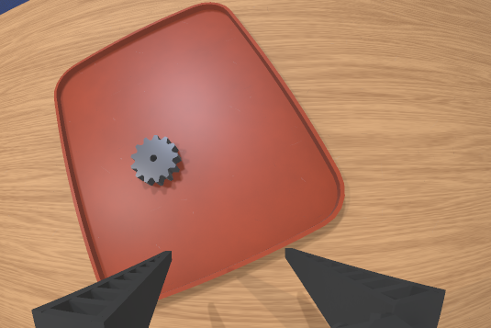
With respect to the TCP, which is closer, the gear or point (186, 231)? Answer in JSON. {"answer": "point (186, 231)"}
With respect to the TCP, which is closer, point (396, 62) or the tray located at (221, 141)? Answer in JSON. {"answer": "tray"}
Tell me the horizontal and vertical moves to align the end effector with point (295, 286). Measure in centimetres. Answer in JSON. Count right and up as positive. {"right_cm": 5.8, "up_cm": -4.1}
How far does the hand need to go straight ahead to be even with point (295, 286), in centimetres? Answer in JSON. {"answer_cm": 4.4}
